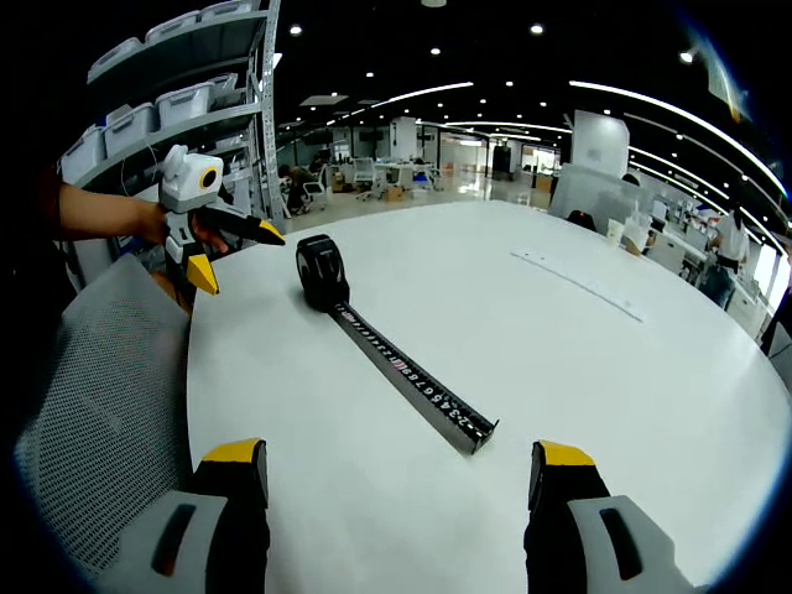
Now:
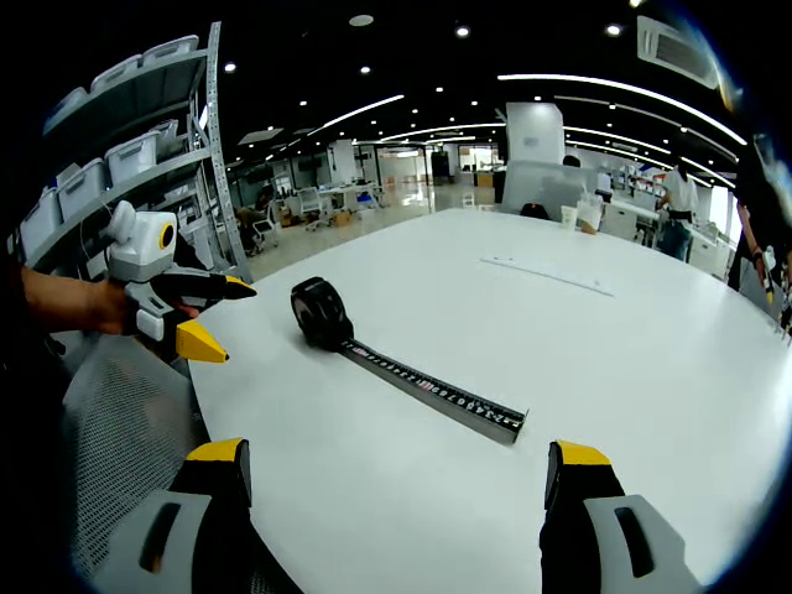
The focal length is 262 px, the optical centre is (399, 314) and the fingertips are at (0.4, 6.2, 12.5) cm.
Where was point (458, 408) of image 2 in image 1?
[423, 398]
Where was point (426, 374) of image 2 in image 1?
[403, 352]
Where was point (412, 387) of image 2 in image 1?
[385, 364]
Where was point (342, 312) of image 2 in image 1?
[340, 273]
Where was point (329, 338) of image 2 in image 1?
[324, 297]
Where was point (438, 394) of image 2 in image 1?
[408, 376]
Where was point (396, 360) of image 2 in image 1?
[379, 332]
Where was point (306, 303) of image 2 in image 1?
[306, 258]
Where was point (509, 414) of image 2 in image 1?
[476, 419]
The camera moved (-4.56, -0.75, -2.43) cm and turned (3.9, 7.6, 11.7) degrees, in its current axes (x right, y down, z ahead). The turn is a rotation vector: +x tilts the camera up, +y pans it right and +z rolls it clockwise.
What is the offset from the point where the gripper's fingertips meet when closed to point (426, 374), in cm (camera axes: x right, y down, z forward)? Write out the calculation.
Match in image 1: (403, 352)
Lens distortion: small
Corrected for the turn = (403, 352) rotated by (-3.9, -7.6, -11.7) degrees = (378, 372)
Parallax in x = 378 − 426 = -48 px
Pixels from centre = 378 − 399 = -21 px
Depth = (focal length × move right − pixels from centre × move ahead) / parallax = (262 × (-4.56) − (-21) × (-2.43)) / (-48) = (-1194.72 − 51.03) / (-48) = -1245.75 / (-48) = 26.0 cm
Right of the camera = (x − centre x) × depth / focal length = (426 − 399) × 26.0 / 262 = 2.7 cm
Down from the camera = (y − centre y) × depth / focal length = (374 − 314) × 26.0 / 262 = 6.0 cm
Offset = (right, down, depth) − fingertips = (2.7, 6.0, 26.0) − (0.4, 6.2, 12.5) = (2.3, -0.2, 13.5) cm
If I closed now, would that point be between the fingertips? no
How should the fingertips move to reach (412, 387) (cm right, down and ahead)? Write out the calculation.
Match in image 1: (385, 364)
Lens distortion: small
Corrected for the turn = (385, 364) rotated by (-3.9, -7.6, -11.7) degrees = (362, 389)
Parallax in x = 362 − 412 = -50 px
Pixels from centre = 362 − 399 = -37 px
Depth = (focal length × move right − pixels from centre × move ahead) / parallax = (262 × (-4.56) − (-37) × (-2.43)) / (-50) = (-1194.72 − 89.91) / (-50) = -1284.63 / (-50) = 25.7 cm
Right of the camera ≈ 1.3 cm
Down from the camera ≈ 7.3 cm
Offset = (right, down, depth) − fingertips = (1.3, 7.3, 25.7) − (0.4, 6.2, 12.5) = (0.9, 1.1, 13.2) cm
If I closed now, would that point be between the fingertips? no
